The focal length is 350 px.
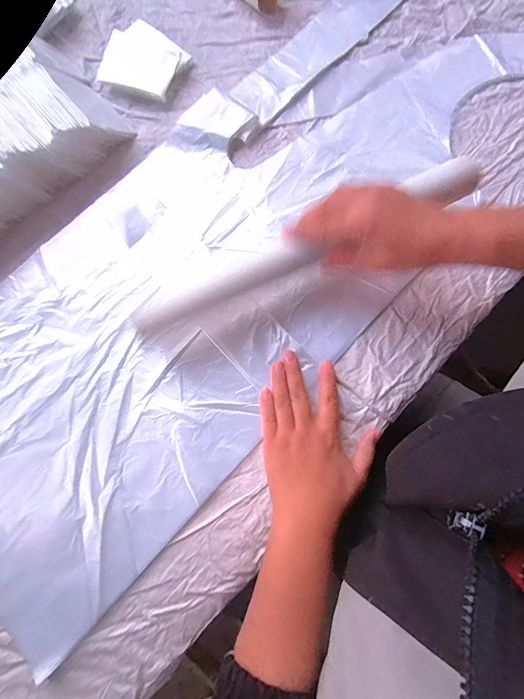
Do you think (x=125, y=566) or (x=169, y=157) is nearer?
(x=125, y=566)

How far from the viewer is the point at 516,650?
0.121m

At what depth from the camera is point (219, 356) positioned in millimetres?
347

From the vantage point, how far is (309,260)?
0.323 meters

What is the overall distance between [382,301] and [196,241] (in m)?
0.207

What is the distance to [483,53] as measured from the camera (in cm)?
41.4

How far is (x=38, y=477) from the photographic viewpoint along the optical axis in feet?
1.056

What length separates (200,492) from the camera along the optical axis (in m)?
0.319

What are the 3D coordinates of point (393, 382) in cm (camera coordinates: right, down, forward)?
(13.1, 3.2, 34.4)

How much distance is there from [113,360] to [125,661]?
0.859 ft

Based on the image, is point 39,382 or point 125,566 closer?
point 125,566

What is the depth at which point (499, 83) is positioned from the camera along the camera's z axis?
40.9 cm

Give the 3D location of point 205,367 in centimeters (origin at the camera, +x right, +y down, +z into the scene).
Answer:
(-5.6, 1.8, 34.6)

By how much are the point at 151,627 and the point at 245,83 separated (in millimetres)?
575

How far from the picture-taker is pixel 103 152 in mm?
390

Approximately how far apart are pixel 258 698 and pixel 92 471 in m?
0.218

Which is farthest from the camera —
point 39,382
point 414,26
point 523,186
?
point 414,26

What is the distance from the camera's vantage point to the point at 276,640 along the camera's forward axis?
0.241 meters

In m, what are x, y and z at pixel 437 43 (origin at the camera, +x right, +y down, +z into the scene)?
(0.214, -0.374, 0.423)

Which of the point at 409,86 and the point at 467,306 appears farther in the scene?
the point at 409,86

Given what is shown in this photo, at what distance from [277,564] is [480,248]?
29.5 cm

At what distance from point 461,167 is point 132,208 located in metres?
0.340

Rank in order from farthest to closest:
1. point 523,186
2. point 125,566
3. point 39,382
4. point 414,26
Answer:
point 414,26 → point 523,186 → point 39,382 → point 125,566
